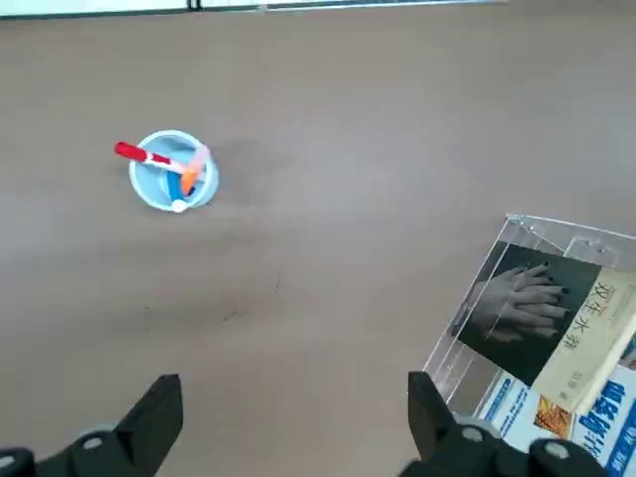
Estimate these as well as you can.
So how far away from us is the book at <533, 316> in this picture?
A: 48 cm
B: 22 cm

A: 48 cm

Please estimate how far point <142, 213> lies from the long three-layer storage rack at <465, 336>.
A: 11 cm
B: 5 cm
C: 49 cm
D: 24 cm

C: 49 cm

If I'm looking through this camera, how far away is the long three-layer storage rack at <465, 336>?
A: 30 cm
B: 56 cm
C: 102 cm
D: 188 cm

B: 56 cm

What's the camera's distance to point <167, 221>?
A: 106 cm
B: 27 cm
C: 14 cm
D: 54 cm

D: 54 cm

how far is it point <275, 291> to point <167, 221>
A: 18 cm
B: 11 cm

A: 18 cm

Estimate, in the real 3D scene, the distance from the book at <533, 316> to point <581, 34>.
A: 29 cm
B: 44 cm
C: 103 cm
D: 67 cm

B: 44 cm

